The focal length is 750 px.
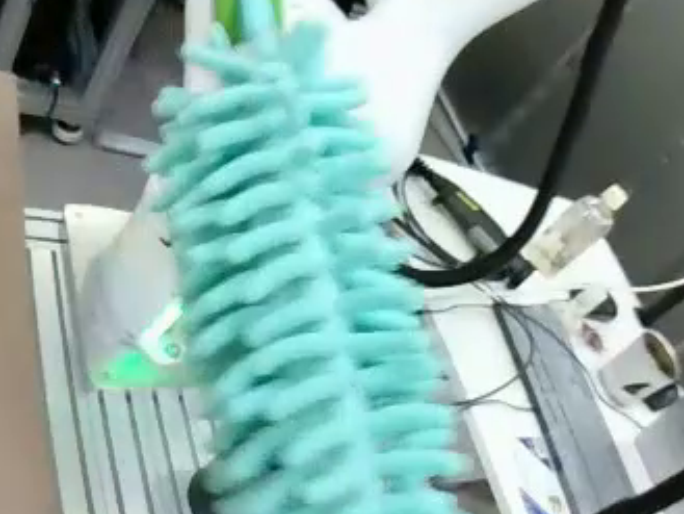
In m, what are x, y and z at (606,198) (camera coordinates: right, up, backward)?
(0.367, 0.088, -1.004)

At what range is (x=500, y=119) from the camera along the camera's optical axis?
2.537 m

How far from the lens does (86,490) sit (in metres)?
0.580

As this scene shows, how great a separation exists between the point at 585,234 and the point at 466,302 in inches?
8.32

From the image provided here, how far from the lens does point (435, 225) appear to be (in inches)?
38.27

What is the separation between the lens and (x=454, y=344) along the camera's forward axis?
2.867ft

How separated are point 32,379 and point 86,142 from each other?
1436 millimetres

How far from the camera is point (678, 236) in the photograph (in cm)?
202.5

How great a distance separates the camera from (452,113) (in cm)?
270.4

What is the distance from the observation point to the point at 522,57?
247.0cm

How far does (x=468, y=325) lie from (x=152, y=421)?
0.423 meters

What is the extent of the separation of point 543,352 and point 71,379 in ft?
1.927

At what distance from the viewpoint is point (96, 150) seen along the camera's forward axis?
1892mm

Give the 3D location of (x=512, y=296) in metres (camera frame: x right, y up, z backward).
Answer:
(0.229, -0.049, -0.991)

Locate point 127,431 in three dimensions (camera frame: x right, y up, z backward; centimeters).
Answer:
(-19.4, -15.6, -64.6)

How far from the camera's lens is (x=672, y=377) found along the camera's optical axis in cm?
95.9
